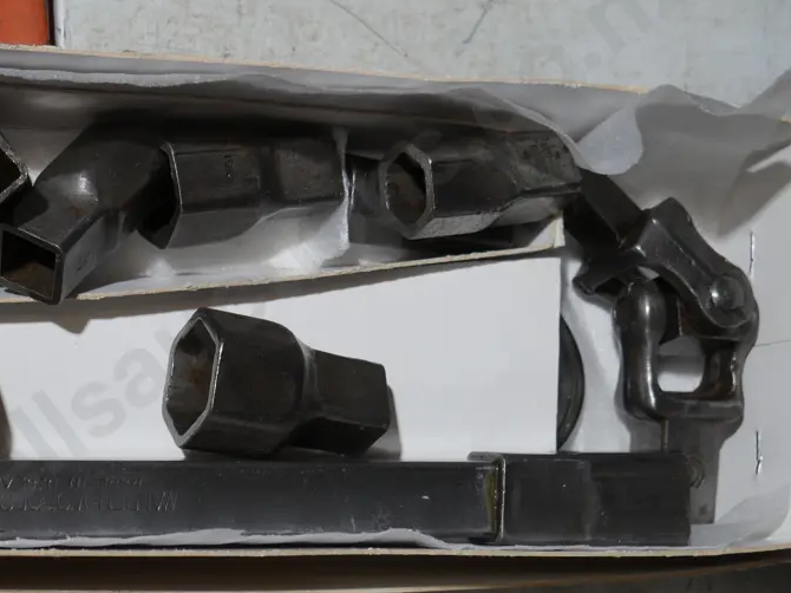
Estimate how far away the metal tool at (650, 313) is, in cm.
61.6
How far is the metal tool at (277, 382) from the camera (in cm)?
55.0
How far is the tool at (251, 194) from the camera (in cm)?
55.6
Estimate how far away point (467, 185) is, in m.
0.558
